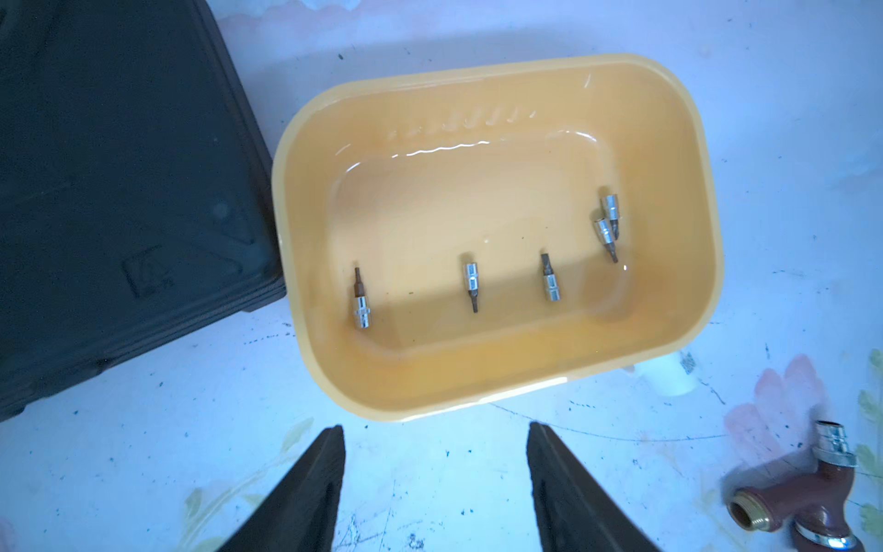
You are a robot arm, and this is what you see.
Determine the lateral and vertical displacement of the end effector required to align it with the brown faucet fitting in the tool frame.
right by 0.255 m; down by 0.169 m

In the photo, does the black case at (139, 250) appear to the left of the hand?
yes

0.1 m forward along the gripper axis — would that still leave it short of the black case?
no

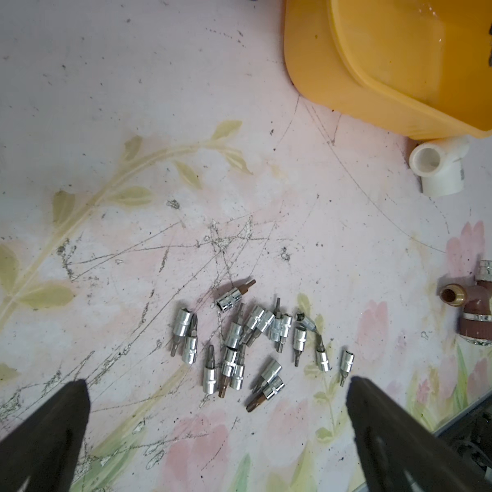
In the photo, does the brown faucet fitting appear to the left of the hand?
no

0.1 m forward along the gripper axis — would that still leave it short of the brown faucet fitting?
yes

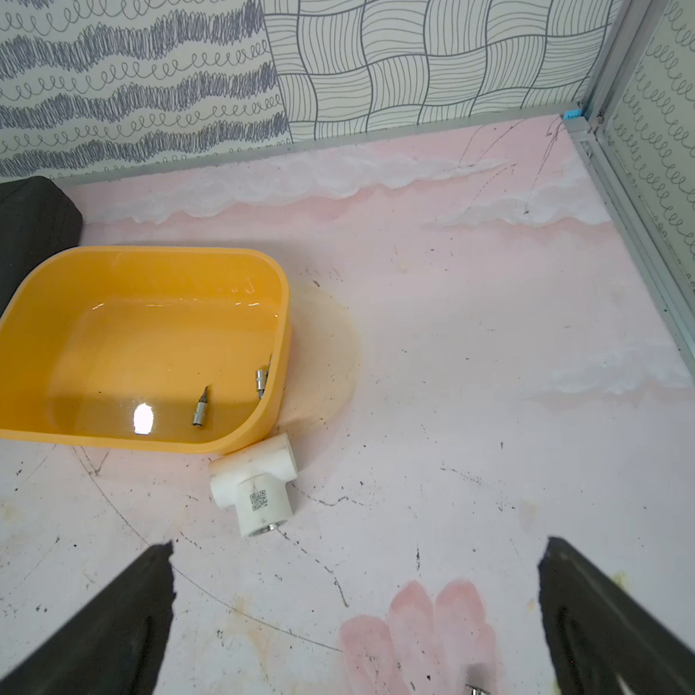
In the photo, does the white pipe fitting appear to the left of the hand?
yes

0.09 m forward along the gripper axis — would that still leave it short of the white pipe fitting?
yes

